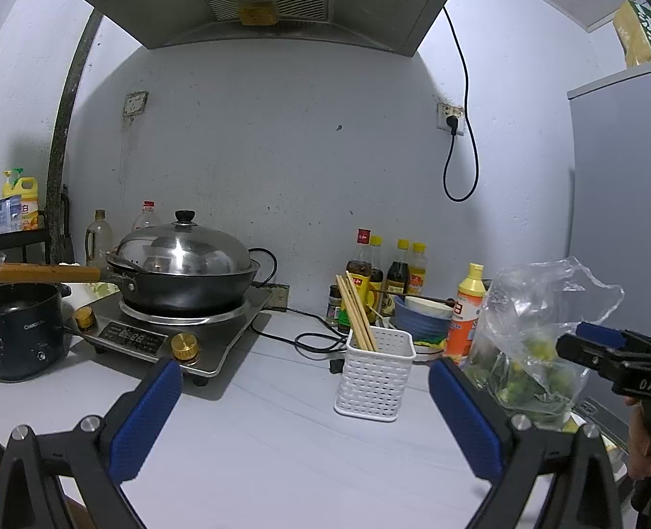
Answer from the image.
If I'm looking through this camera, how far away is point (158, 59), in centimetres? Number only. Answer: 70.2
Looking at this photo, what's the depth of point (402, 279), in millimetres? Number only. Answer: 752
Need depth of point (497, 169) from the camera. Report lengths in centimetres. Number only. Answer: 77.5
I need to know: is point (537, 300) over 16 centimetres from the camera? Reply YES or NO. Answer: YES
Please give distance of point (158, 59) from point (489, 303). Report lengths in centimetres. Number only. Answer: 116.9
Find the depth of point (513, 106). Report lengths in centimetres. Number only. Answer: 73.9
